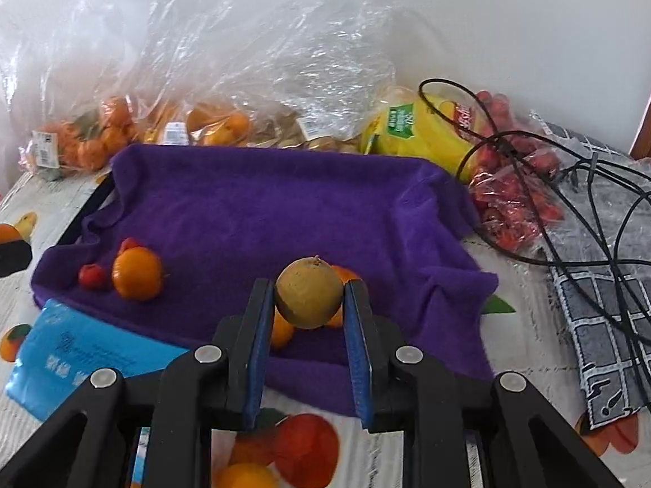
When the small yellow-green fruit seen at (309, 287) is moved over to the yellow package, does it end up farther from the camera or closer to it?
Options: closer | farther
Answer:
farther
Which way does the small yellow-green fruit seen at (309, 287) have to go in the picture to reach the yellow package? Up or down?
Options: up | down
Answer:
up
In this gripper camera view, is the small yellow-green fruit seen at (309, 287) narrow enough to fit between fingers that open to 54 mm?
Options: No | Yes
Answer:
Yes
